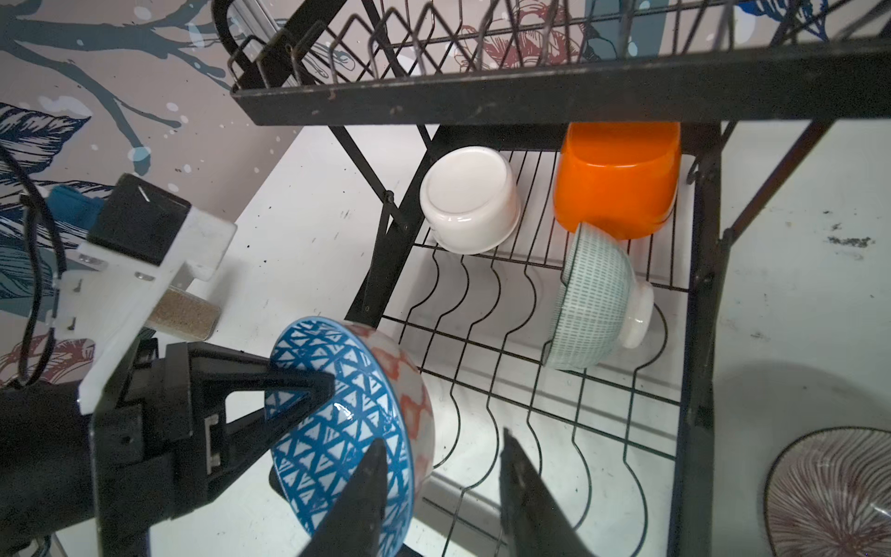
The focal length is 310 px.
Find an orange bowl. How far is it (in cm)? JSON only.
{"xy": [616, 178], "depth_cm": 25.5}
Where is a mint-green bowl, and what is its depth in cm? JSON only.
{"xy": [597, 298], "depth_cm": 20.1}
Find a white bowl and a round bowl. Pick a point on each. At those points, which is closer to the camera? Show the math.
White bowl: pixel (470, 202), depth: about 31.2 cm
Round bowl: pixel (347, 410), depth: about 21.3 cm
Compare the depths: 21.3 < 31.2
Closer: round bowl
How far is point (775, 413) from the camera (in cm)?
23.2
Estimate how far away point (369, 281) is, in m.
0.310
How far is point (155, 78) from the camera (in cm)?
48.1
